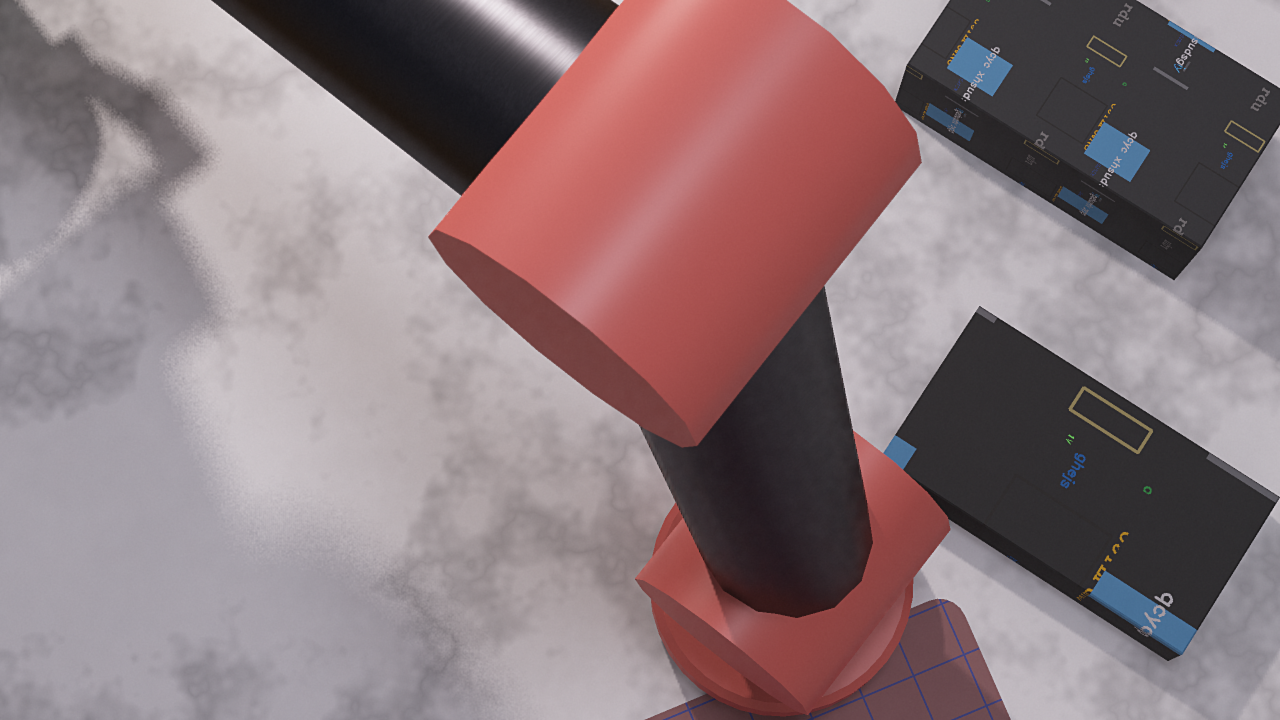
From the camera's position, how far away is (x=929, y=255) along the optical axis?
1.322 metres

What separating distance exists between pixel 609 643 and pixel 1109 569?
24.1 cm

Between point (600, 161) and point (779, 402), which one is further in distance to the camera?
point (779, 402)

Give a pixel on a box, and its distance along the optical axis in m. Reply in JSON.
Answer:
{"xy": [1079, 484], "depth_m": 1.261}

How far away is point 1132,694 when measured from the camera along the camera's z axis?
1278 mm

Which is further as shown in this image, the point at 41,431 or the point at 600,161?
the point at 41,431

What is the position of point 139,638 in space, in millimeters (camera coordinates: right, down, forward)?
(-242, 135, 1284)

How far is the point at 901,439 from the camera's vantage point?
1265 mm

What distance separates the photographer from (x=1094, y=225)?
131.6 centimetres

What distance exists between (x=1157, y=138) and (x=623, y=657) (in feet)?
1.169

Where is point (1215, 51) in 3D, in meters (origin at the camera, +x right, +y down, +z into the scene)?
(0.276, -0.148, 1.271)

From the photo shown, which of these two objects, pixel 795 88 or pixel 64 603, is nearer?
pixel 795 88

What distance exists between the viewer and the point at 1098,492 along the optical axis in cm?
126.0

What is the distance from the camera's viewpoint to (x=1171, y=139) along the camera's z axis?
126.2 centimetres

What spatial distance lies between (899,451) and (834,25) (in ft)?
0.753

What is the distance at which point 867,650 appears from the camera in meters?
1.247

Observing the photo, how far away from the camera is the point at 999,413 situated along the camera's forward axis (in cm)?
126.8
